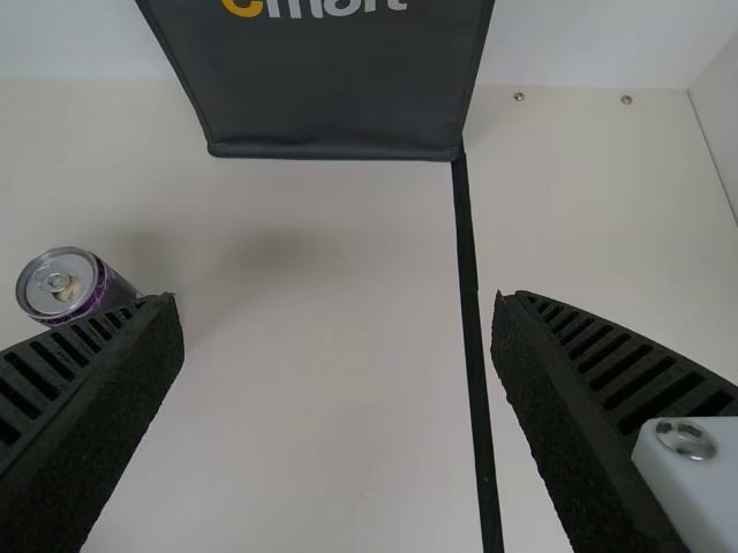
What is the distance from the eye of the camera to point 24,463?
0.211ft

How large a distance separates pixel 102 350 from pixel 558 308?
0.319ft

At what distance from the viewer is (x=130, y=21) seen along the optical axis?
0.514 meters

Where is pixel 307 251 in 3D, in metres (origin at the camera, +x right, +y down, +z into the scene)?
(-0.067, -0.026, 0.487)

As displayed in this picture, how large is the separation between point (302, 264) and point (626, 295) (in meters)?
0.340

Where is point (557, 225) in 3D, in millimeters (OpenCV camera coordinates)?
(209, -57, 502)

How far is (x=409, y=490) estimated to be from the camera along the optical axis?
0.391 m

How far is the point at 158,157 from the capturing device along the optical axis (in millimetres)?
537

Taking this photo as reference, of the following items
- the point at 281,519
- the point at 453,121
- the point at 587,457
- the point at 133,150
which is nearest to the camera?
the point at 587,457

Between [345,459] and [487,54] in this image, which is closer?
[345,459]

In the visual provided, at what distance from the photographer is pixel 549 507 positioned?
1.267 feet

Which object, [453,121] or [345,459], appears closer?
[345,459]

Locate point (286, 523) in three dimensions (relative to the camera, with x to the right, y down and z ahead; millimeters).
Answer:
(-70, 209, 379)

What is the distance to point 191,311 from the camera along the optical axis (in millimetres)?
457

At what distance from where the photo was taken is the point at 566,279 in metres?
0.475

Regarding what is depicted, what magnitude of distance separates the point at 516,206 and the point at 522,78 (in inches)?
7.47

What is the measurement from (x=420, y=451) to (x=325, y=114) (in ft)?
1.150

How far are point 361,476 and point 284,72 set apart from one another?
382 millimetres

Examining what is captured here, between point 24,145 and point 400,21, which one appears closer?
point 400,21

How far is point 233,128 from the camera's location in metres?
0.506

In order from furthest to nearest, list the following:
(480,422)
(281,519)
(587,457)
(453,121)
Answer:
(453,121) → (480,422) → (281,519) → (587,457)

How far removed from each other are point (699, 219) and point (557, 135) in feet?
0.607

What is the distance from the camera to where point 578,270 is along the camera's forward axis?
480 mm
